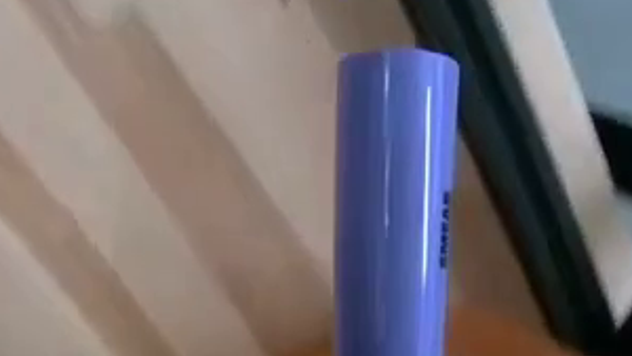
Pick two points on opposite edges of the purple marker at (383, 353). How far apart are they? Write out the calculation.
Actual size ≈ 1.6 cm
Edges: (336, 353), (443, 354)
Size in pixels = √((443 − 336)² + (354 − 353)²) = 107 px
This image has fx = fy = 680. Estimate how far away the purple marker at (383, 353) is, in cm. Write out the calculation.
Depth = focal length × actual size / size in pixels = 680 × 1.6 / 107 = 10.2 cm
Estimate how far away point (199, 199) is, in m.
0.225
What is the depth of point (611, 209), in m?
0.246
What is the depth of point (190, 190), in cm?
22.3
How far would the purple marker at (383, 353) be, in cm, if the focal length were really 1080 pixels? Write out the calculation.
Depth = focal length × actual size / size in pixels = 1080 × 1.6 / 107 = 16.1 cm
